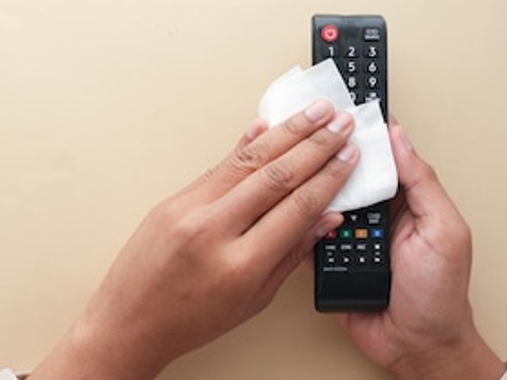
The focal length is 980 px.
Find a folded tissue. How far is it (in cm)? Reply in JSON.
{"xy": [364, 130], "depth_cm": 55.6}
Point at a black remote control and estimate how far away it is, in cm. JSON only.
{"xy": [360, 230], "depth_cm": 56.3}
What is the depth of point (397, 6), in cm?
61.5
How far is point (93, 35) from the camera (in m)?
0.609
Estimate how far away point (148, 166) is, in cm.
60.9
